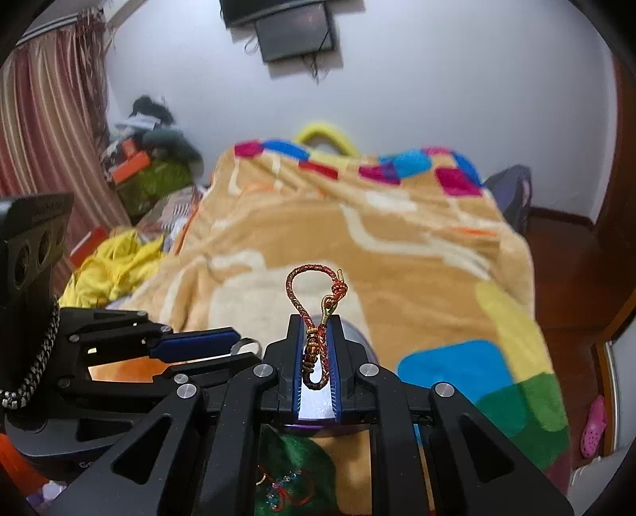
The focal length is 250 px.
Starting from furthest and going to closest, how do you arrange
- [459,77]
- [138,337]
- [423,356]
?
[459,77] → [423,356] → [138,337]

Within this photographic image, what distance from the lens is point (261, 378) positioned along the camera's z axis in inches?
2.89

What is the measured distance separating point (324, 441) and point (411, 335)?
0.119 meters

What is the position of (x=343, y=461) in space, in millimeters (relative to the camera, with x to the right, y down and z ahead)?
(23, 136, 126)

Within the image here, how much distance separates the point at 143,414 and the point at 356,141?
1414 mm

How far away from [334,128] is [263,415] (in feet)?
4.605

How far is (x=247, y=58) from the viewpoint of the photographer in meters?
1.006

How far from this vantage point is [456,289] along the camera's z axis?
8.97 inches

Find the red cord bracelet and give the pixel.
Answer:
[314,302]

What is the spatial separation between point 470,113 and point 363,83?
23.02 inches

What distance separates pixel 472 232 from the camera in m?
0.351

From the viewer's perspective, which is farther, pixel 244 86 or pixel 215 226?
pixel 244 86

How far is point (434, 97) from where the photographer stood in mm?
917

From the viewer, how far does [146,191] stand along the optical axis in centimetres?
130.5

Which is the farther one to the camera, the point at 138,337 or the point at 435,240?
the point at 435,240

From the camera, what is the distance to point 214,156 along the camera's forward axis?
153.0 cm

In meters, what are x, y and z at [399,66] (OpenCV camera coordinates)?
(0.444, -0.974, 0.864)

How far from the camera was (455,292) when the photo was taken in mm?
225
